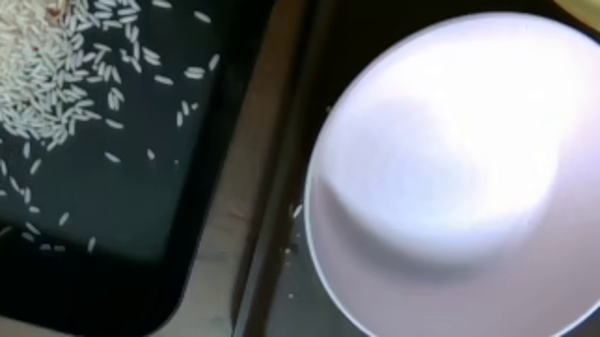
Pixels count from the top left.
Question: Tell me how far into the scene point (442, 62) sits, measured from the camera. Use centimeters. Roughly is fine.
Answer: 23 cm

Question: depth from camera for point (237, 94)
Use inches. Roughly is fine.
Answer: 9 in

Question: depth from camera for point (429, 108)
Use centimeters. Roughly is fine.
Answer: 24 cm

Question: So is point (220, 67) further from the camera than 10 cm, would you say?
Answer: Yes

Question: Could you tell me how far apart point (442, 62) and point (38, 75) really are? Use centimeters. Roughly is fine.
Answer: 15 cm

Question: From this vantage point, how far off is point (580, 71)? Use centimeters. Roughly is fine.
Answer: 22 cm

